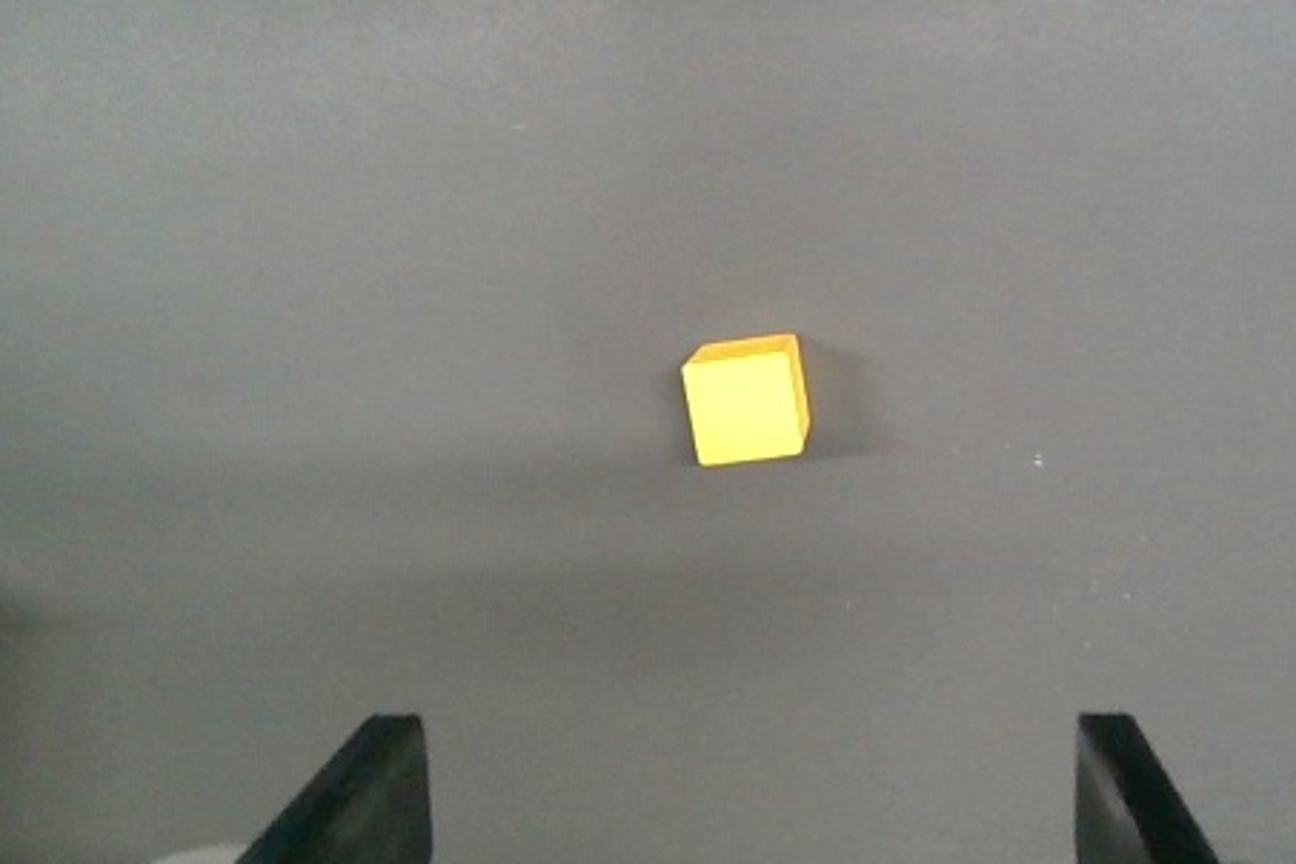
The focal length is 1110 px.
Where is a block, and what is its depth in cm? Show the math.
Location: (748, 393)
Edge pixels: (737, 342), (756, 458)
Span in the image = √((756 - 737)² + (458 - 342)²) = 118 px
True span ≈ 5.6 cm
Depth = focal length × true span / span in the image = 1110 × 5.6 / 118 = 52.7 cm
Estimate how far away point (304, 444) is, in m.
0.59
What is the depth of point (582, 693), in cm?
61.2
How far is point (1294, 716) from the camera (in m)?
0.58
